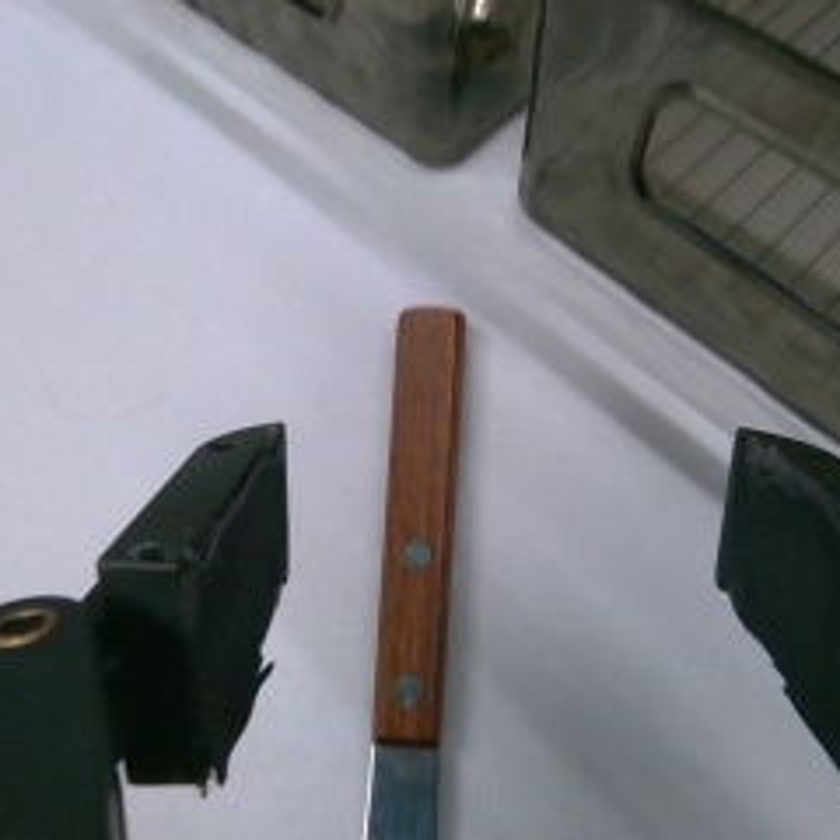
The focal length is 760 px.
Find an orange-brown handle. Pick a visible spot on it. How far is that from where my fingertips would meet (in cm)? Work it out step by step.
Where the fingertips would meet: at (489, 464), depth ≈ 11.2 cm
Orange-brown handle: at (432, 327), depth ≈ 18.1 cm
Forward = object depth - fingertip depth = 18.1 - 11.2 = 6.9 cm
Right of the fingertips ≈ -0.8 cm
Down from the fingertips ≈ -2.9 cm
Distance = √(forward² + right² + down²) = √(6.9² + (-0.8)² + (-2.9)²) = 7.5 cm
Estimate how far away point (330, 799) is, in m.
0.14
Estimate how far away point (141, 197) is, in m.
0.21
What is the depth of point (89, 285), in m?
0.20
